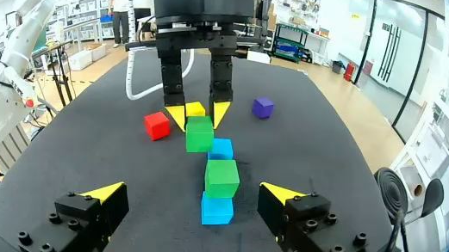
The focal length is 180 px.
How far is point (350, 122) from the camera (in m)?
1.765
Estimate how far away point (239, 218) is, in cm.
18.8
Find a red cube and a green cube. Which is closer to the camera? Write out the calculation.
Red cube: at (158, 127), depth ≈ 27.5 cm
Green cube: at (221, 171), depth ≈ 17.3 cm
Depths: 17.3 < 27.5
Answer: green cube
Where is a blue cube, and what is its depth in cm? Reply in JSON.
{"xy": [217, 210], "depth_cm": 16.8}
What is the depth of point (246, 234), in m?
0.171
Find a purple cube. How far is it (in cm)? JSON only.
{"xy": [264, 106], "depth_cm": 33.5}
